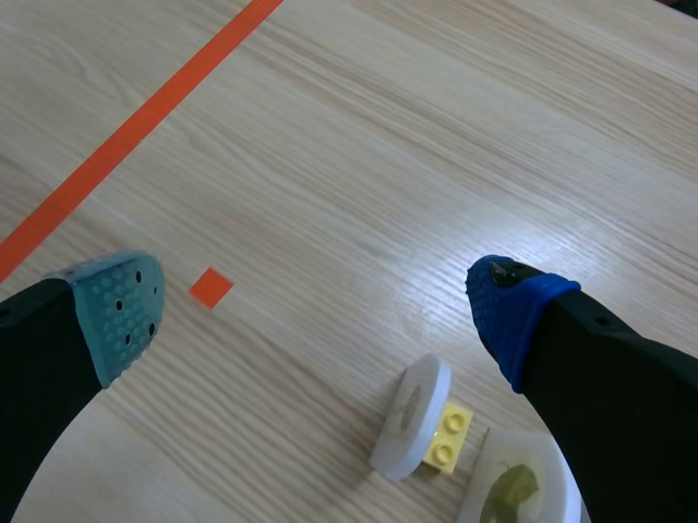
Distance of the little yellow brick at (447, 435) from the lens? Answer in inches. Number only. 8.5
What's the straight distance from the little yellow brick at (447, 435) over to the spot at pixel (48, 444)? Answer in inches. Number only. 7.0
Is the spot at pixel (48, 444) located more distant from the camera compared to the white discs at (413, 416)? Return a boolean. false
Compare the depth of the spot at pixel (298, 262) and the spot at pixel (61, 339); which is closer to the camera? spot at pixel (61, 339)
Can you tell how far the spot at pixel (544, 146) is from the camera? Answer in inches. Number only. 11.8
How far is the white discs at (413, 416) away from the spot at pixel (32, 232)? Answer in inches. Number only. 10.1
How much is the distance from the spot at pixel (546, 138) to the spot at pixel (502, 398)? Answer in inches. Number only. 7.2
